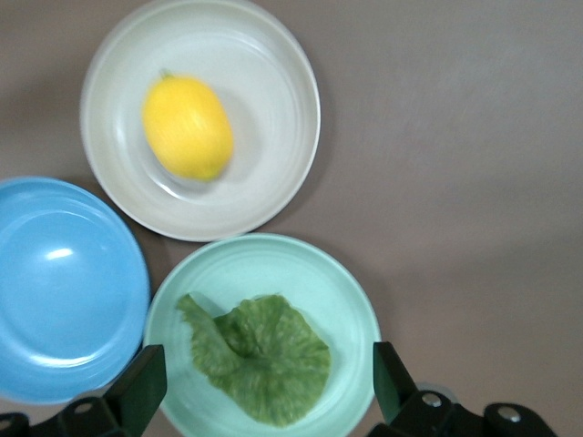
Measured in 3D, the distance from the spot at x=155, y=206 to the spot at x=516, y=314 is 31.4 cm.
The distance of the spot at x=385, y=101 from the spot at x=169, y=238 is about 21.8 cm.
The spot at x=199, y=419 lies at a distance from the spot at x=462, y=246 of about 26.0 cm.
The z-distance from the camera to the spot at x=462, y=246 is 29.2 cm.
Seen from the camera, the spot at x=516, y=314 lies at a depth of 29.1 cm.
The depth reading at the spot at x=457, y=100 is 28.8 cm.
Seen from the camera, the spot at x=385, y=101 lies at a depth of 29.2 cm.
